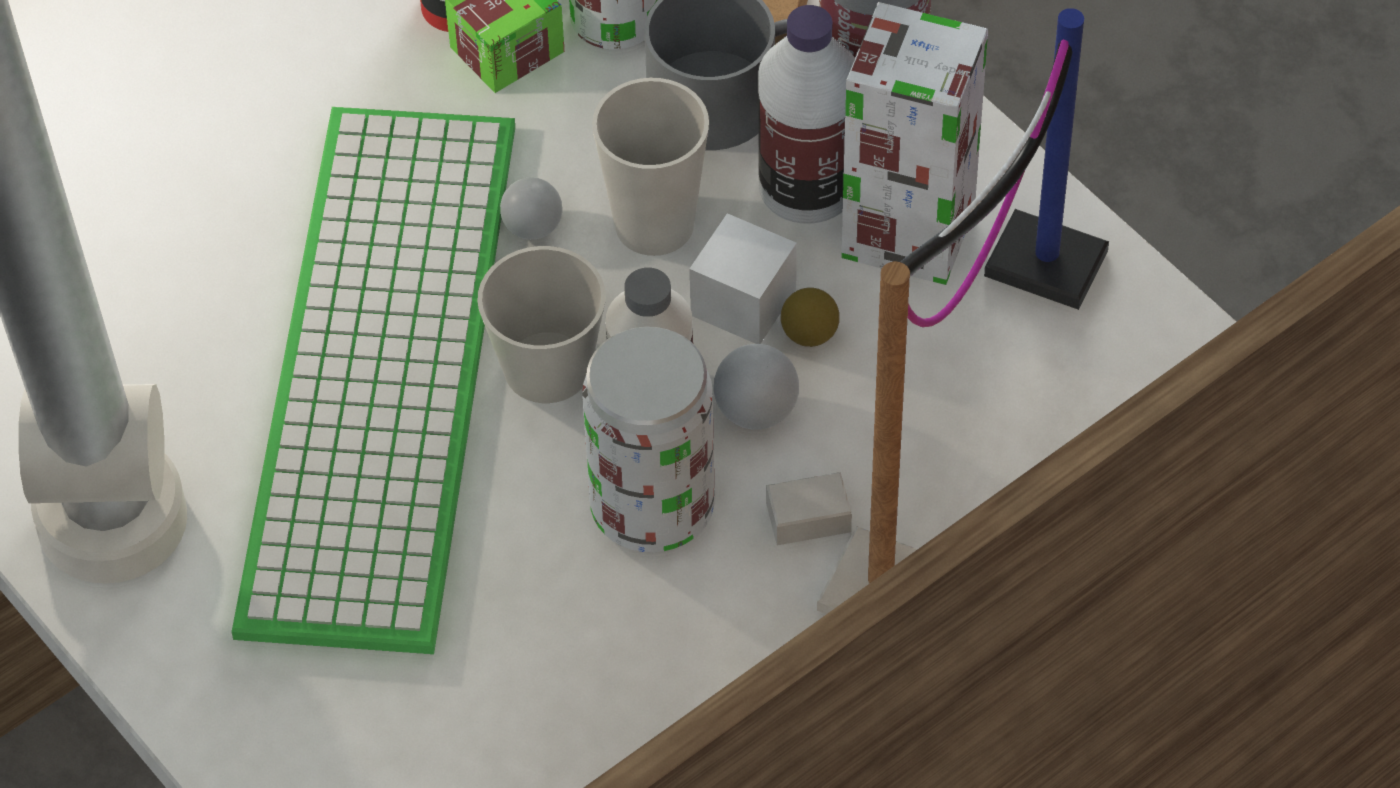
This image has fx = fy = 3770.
Input: In this picture, how far from the camera is the box at x=911, y=136?
Output: about 2.46 m
Input: Width of the keyboard at x=376, y=384 please.
Output: about 0.13 m
Input: Depth of the cup at x=543, y=320 from the viewer?
Output: about 2.55 m
